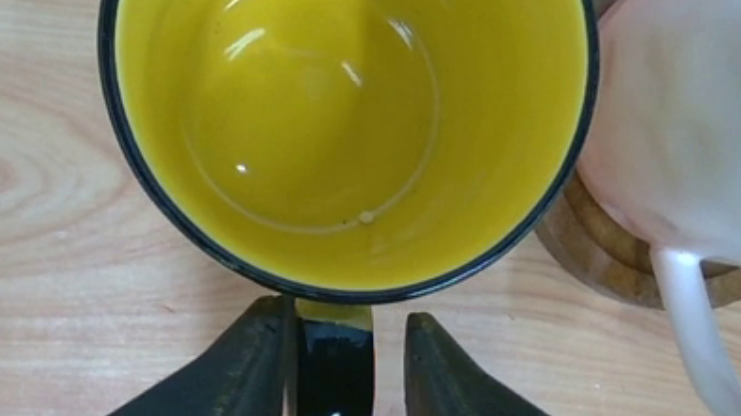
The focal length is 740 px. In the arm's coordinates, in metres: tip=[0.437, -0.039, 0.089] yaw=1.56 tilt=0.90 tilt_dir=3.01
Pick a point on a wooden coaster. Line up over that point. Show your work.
Wooden coaster: pixel (589, 243)
Where the gripper would land: (343, 322)
Error right in the image ≈ 0.084 m
Error up in the image ≈ 0.018 m
Image right, in the arm's axes = (cos(yaw), sin(yaw)) = (cos(1.56), sin(1.56)) = (0.011, 1.000)
Image up, in the arm's axes = (-sin(yaw), cos(yaw)) = (-1.000, 0.011)
Move = error right * image right + error up * image up = 0.084 * (0.011, 1.000) + 0.018 * (-1.000, 0.011) = (-0.017, 0.084) m
New position = tip + move = (0.437, -0.039) + (-0.017, 0.084) = (0.420, 0.045) m
Length of the move = sqrt((-0.017)^2 + 0.084^2) = 0.086 m
Lined up to begin with (within 0.02 m)? 0.086 >= 0.02, so no
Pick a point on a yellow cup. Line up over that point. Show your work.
Yellow cup: pixel (349, 25)
Where the gripper would land: (343, 322)
Error right in the image ≈ 0.005 m
Error up in the image ≈ 0.071 m
Image right, in the arm's axes = (cos(yaw), sin(yaw)) = (cos(1.56), sin(1.56)) = (0.011, 1.000)
Image up, in the arm's axes = (-sin(yaw), cos(yaw)) = (-1.000, 0.011)
Move = error right * image right + error up * image up = 0.005 * (0.011, 1.000) + 0.071 * (-1.000, 0.011) = (-0.071, 0.006) m
New position = tip + move = (0.437, -0.039) + (-0.071, 0.006) = (0.366, -0.033) m
Length of the move = sqrt((-0.071)^2 + 0.006^2) = 0.071 m
Lined up to begin with (within 0.02 m)? 0.071 >= 0.02, so no
